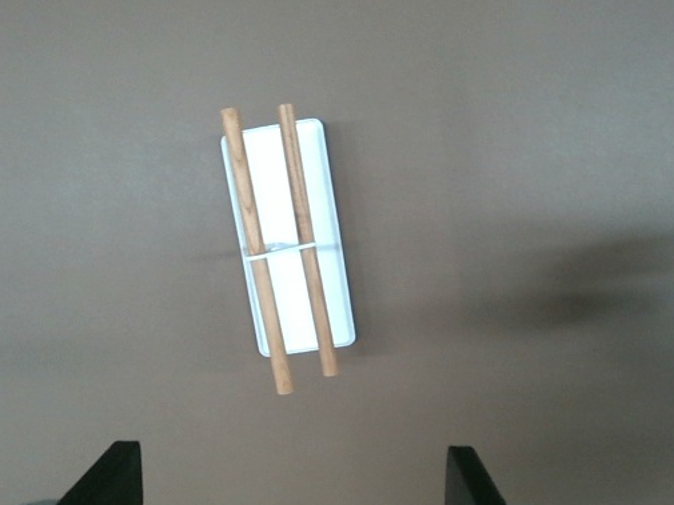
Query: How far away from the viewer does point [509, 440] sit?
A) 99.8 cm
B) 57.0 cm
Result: B)
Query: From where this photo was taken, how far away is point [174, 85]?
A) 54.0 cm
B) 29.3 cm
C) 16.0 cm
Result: A)
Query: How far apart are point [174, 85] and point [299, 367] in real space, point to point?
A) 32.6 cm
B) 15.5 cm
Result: A)
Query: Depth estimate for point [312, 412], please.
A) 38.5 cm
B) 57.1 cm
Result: B)
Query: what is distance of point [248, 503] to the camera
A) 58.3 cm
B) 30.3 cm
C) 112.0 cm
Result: A)
